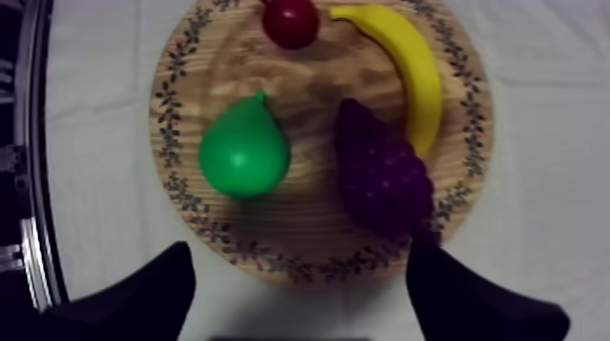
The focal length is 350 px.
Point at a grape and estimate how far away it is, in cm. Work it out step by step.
Position in the image: (381, 177)
Edges: (349, 99), (404, 233)
Size in pixels = √((404 - 349)² + (233 - 99)²) = 145 px
True size ≈ 11.1 cm
Distance = focal length · true size / size in pixels = 350 · 11.1 / 145 = 26.8 cm
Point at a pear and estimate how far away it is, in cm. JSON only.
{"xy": [242, 152], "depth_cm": 23.1}
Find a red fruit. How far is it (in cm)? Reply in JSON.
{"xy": [290, 24], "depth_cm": 25.9}
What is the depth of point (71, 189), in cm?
28.6
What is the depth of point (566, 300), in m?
0.295
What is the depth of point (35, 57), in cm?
28.6
